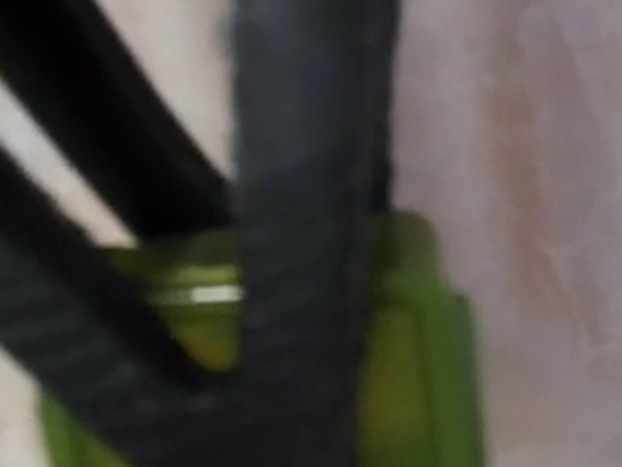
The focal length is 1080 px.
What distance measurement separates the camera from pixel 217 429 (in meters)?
0.091

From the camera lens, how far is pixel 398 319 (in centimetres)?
9.5

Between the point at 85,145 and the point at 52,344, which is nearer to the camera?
the point at 52,344

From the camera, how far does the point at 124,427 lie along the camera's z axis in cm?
9.2

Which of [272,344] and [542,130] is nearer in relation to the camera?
[272,344]

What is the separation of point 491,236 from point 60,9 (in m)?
0.130

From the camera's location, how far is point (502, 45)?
0.225 metres

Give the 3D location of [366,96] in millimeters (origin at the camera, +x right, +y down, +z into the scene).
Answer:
(4, -10, 77)

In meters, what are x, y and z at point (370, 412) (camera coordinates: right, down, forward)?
(0.005, 0.016, 0.098)

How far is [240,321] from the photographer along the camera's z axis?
3.40 inches

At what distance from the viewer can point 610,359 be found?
233 millimetres

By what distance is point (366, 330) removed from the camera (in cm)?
9.2

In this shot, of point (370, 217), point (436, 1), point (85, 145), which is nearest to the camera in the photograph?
point (370, 217)

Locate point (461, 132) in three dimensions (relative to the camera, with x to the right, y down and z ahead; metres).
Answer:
(0.031, -0.021, 0.223)

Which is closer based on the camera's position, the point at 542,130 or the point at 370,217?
the point at 370,217

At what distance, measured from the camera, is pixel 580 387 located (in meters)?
0.231

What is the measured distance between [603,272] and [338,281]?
6.34 inches

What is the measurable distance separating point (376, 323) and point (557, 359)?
0.144 meters

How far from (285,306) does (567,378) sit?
6.24 inches

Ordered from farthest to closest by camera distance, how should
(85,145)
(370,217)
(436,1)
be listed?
(436,1), (85,145), (370,217)

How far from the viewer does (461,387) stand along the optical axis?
9.8 cm

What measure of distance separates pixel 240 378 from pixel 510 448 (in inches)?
5.90
